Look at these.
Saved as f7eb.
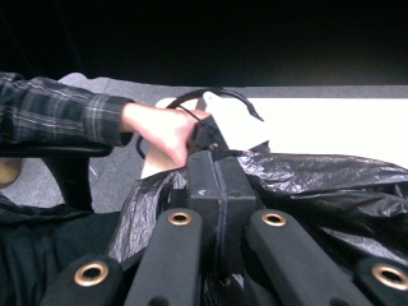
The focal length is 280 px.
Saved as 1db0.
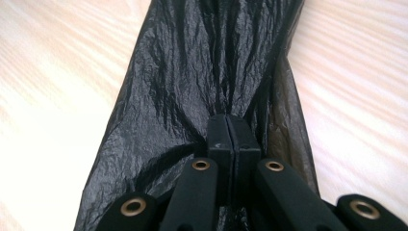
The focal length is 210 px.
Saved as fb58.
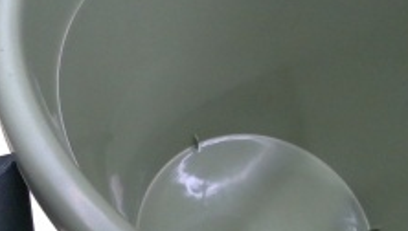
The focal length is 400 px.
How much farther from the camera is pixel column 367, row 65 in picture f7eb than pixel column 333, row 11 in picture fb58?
943 millimetres
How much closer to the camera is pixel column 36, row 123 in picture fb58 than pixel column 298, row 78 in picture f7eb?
1099 millimetres
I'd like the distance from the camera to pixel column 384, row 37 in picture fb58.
Approximately 196 millimetres
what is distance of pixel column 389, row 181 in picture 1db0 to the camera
Approximately 106 millimetres
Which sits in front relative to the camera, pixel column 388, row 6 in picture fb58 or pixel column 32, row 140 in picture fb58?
Pixel column 32, row 140 in picture fb58
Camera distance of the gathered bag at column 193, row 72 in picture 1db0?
Approximately 119 millimetres
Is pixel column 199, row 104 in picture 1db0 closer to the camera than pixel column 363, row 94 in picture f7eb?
Yes
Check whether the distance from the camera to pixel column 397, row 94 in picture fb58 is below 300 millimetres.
Yes
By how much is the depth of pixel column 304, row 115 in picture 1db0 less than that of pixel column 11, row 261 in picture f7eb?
221 millimetres
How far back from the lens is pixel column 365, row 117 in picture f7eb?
Approximately 501 millimetres
